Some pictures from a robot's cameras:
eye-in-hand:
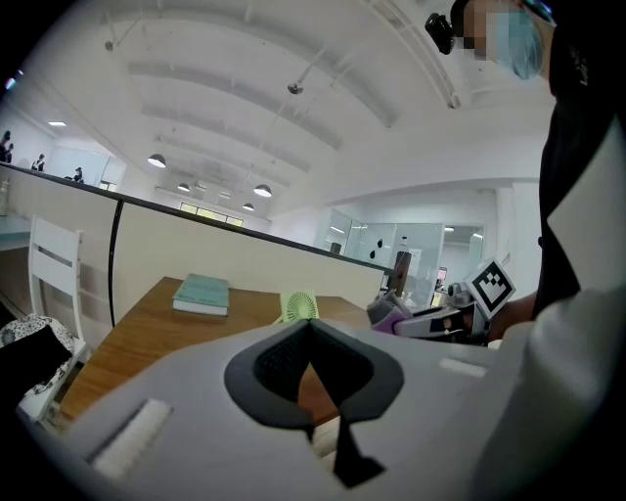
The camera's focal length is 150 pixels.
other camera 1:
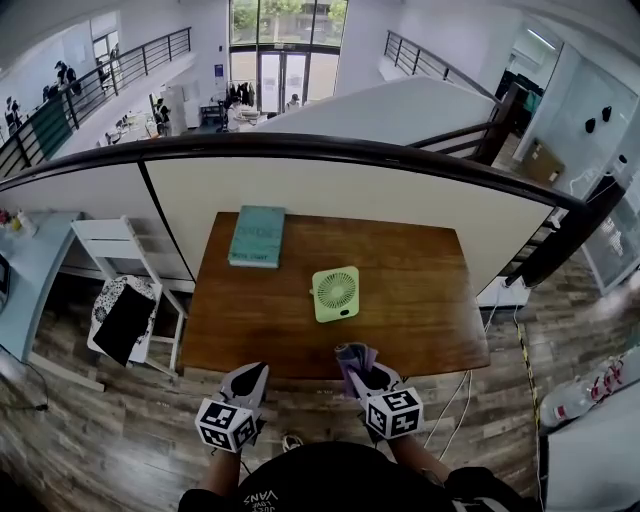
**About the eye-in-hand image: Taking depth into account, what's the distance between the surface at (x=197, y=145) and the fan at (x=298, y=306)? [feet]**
The fan at (x=298, y=306) lies at a distance from the surface at (x=197, y=145) of about 19.0 ft.

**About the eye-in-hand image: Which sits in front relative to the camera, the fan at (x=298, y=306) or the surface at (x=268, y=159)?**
When the fan at (x=298, y=306) and the surface at (x=268, y=159) are compared by distance to the camera, the closer is the fan at (x=298, y=306).

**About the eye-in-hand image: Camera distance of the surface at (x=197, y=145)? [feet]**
Looking through the camera, the surface at (x=197, y=145) is about 11.2 ft away.

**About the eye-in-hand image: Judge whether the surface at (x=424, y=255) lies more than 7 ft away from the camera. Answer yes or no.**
Yes.

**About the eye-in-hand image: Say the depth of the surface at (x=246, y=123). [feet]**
The estimated depth of the surface at (x=246, y=123) from the camera is 9.6 ft.

